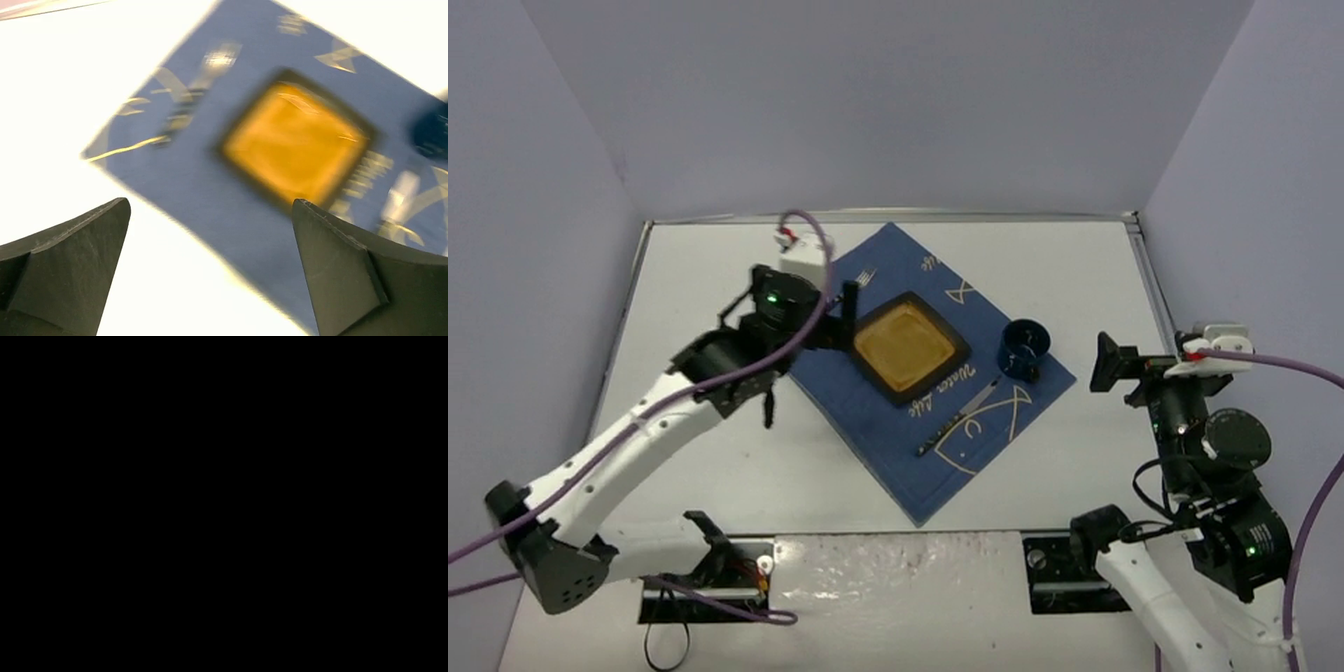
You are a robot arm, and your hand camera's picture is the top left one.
Is the blurred plate near (x=301, y=147) located at the right of the gripper, in this picture?
Answer:
Yes.
What's the depth to the blurred plate near (x=301, y=147) (meters)?
Answer:
Roughly 0.428m from the viewpoint.
